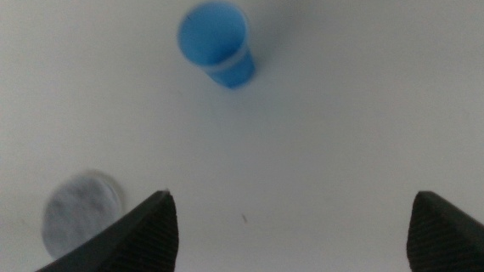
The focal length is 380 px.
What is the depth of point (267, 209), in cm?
37.6
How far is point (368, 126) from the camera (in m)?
0.386
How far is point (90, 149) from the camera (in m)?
0.425
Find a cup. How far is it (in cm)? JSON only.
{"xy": [216, 42], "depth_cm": 41.1}
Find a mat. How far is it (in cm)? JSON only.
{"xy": [82, 211], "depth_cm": 40.3}
